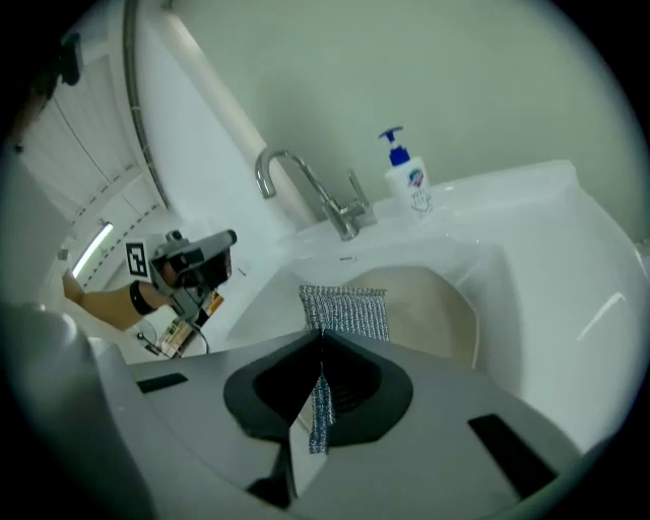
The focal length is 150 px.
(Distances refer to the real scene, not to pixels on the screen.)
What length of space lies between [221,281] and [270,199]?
1.256 ft

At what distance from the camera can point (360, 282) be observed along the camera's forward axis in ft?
1.208

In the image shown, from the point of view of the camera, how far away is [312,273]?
1.624ft

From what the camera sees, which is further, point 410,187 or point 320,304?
point 410,187

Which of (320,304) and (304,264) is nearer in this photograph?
(320,304)

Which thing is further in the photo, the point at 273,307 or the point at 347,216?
the point at 273,307

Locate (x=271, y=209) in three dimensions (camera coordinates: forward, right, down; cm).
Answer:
(56.1, -20.8, -18.5)

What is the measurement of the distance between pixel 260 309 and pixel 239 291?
0.685 feet

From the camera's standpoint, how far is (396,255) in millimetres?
284

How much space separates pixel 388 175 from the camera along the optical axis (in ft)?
0.728

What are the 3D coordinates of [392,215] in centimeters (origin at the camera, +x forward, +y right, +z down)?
(32.8, 15.3, -9.6)

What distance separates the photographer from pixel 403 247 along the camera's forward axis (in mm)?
265

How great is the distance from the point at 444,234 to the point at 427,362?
0.236m

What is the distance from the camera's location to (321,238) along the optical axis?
49.7cm

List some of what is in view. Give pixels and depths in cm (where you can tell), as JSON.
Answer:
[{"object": "pan", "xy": [431, 306]}, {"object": "scrubber", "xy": [345, 310], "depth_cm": 11.7}]

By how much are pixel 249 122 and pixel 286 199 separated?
33.7cm

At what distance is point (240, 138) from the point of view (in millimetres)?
423

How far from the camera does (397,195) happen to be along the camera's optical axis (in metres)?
0.236
